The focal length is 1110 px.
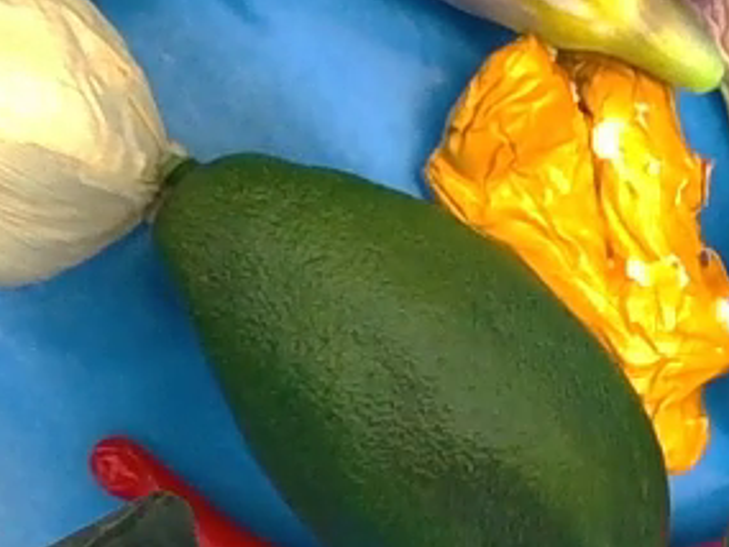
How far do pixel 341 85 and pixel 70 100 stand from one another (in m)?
0.05

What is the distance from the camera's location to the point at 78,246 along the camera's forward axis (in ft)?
0.57

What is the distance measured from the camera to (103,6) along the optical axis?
19.8cm

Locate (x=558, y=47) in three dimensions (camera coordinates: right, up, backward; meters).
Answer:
(0.033, 0.038, -0.189)

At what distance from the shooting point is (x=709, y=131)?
0.22 m

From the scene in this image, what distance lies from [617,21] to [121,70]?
0.256 ft

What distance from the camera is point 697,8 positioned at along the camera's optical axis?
0.657 ft

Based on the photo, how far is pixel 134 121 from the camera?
0.17 metres

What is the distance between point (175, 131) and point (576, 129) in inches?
2.75

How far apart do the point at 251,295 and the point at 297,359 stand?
0.039ft

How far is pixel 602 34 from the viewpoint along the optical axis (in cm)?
18.4

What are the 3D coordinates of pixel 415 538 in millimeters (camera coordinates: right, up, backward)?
(8, -39, -163)

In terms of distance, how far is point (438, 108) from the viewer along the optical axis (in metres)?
0.21

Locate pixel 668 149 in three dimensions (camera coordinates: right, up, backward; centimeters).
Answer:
(5.6, 2.3, -20.1)

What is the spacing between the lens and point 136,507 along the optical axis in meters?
0.14

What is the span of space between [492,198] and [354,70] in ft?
0.11

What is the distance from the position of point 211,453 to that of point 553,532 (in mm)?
70

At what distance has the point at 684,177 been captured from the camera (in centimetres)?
20.2
